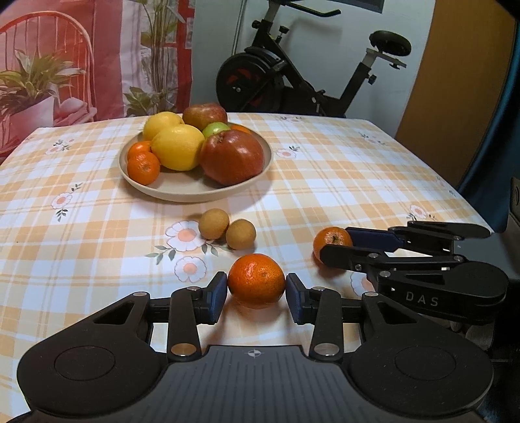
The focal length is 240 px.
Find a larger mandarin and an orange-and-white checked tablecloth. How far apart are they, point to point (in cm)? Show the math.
Larger mandarin: pixel (256, 280), depth: about 14.7 cm
Orange-and-white checked tablecloth: pixel (325, 169), depth: about 34.2 cm
Difference across the image: about 15.2 cm
Depth difference = 34.2 - 14.7 = 19.5 cm
Straight-line distance = sqrt(difference across the image^2 + depth difference^2) = sqrt(15.2^2 + 19.5^2) = 24.7 cm
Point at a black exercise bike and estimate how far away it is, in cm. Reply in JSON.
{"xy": [292, 72], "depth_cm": 110.5}
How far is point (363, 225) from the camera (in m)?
0.263
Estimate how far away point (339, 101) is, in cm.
105.5
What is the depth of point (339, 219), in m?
0.264
